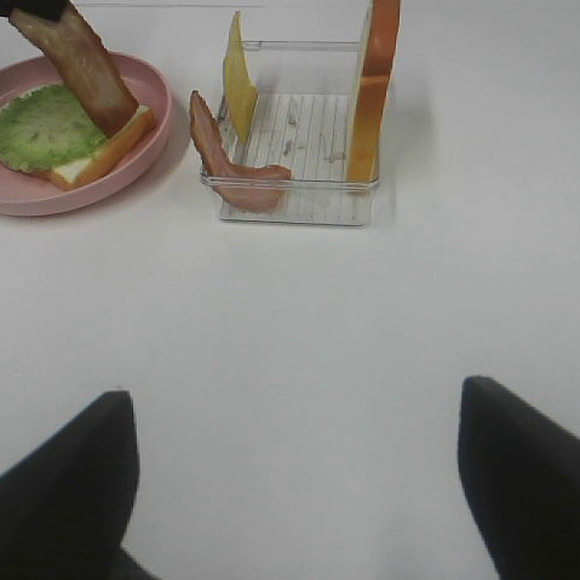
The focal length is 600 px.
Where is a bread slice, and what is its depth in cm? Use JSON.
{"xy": [378, 47], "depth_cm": 41.4}
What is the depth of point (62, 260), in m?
0.462
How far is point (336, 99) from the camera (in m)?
0.575
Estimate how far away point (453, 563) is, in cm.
31.6
